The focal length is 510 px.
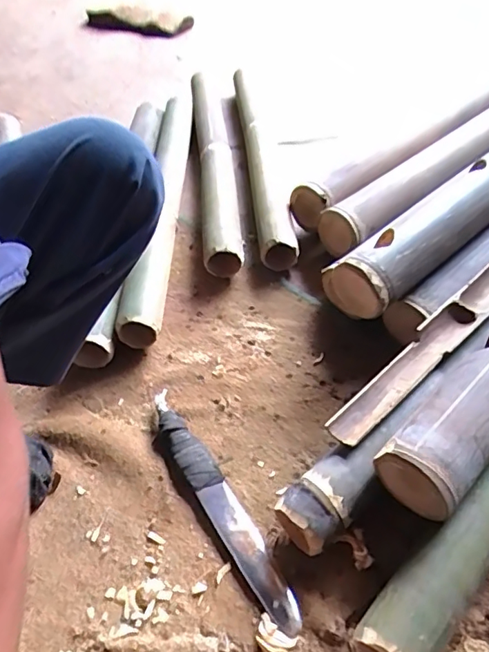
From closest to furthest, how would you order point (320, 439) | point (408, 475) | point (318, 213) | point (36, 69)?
point (408, 475) → point (320, 439) → point (318, 213) → point (36, 69)

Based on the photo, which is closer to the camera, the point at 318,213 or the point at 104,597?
the point at 104,597

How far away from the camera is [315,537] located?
452mm

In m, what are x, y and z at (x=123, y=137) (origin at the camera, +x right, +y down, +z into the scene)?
(-0.092, -0.143, 0.389)

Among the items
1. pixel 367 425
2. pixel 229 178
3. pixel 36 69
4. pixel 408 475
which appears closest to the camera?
pixel 408 475

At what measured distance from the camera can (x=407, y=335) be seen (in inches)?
24.13

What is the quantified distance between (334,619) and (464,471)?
0.17 meters

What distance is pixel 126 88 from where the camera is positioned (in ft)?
3.94

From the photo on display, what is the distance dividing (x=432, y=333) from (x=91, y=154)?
39.6 cm

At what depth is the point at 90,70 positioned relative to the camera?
1295 mm

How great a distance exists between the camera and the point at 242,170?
35.14 inches

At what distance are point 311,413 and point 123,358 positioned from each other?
0.24m

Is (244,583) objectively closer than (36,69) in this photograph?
Yes

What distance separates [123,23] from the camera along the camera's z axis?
1458 millimetres

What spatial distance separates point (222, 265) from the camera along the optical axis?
70.9 cm

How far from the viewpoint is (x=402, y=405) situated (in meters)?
0.52

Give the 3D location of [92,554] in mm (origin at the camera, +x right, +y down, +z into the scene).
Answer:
(-149, 224, 502)

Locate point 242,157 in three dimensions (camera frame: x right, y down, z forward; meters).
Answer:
(-0.004, -0.298, 0.905)

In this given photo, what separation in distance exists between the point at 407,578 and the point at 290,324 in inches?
13.51

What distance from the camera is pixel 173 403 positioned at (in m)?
0.61

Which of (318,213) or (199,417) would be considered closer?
(199,417)

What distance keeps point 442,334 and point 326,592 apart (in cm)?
29.2

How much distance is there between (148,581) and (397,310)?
38.6 centimetres
